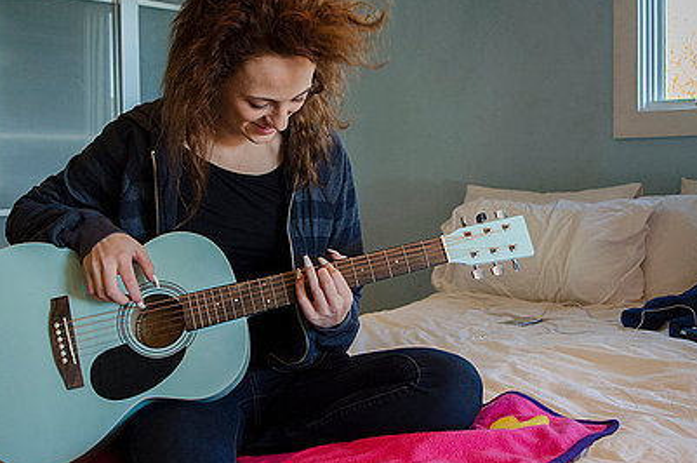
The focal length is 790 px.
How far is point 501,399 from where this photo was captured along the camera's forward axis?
1263mm

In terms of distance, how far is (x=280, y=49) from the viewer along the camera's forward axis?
1272 mm

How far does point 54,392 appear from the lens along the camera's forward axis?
1097 millimetres

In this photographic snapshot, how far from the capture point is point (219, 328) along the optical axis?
1216mm

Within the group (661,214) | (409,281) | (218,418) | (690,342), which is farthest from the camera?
(409,281)

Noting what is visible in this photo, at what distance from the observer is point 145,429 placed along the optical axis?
107 centimetres

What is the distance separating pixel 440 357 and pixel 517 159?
5.60ft

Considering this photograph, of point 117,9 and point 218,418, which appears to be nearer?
point 218,418

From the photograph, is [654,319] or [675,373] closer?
[675,373]

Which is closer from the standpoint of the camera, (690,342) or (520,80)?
(690,342)

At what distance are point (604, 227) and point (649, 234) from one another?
13 cm

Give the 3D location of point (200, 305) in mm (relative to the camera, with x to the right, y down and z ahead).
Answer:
(-222, 111, 1197)

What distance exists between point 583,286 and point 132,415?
55.4 inches

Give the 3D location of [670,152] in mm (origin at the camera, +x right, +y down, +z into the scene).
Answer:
(997, -245, 2420)

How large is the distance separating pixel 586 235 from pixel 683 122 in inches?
21.0

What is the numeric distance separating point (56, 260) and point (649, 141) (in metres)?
1.91

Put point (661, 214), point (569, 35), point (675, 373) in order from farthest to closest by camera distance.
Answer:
point (569, 35)
point (661, 214)
point (675, 373)

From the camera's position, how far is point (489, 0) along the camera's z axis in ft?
9.36

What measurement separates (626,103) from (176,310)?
1.81 metres

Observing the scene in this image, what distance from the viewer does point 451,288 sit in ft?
8.16

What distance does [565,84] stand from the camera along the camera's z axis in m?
2.66

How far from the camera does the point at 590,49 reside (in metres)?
2.59

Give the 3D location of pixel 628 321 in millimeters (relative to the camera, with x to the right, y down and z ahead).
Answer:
(675, 216, 1894)
